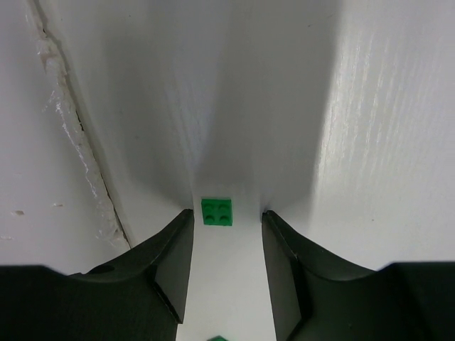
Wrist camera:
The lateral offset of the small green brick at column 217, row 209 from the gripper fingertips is 0.5 centimetres left.
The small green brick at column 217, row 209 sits 14.6 centimetres from the camera.
